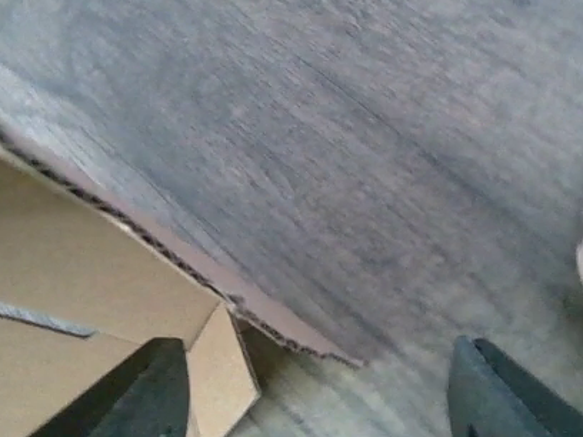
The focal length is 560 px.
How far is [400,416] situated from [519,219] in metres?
0.061

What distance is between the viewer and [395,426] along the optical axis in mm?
143

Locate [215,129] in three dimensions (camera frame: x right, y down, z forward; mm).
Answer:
(-27, -32, 200)

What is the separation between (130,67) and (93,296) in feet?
0.468

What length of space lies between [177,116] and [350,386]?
11.7cm

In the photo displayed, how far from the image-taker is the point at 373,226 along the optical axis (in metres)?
0.165

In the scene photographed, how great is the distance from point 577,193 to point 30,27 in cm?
25.0

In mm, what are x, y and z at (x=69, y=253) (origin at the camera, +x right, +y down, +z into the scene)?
(-39, 6, 100)

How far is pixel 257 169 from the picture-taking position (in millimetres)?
187

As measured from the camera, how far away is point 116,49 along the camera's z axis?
0.236 metres

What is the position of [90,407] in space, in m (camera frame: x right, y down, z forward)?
(-0.025, 0.023, 0.071)

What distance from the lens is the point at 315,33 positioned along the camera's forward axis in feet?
0.662

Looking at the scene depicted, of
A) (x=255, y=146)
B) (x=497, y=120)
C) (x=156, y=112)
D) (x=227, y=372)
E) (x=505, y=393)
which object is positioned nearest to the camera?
(x=505, y=393)

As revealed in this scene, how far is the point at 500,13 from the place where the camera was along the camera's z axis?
0.581ft

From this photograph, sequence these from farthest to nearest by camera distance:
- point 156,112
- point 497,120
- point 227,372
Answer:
1. point 156,112
2. point 497,120
3. point 227,372

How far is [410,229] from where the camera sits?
16.1cm

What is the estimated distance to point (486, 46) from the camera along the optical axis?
0.174m

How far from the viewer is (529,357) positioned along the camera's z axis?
5.42 inches

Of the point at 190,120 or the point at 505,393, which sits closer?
the point at 505,393

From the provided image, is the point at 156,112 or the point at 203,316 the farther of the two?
the point at 156,112

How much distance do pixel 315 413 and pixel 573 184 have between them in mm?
93

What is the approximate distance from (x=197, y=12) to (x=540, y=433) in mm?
208

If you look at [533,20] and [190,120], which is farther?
[190,120]
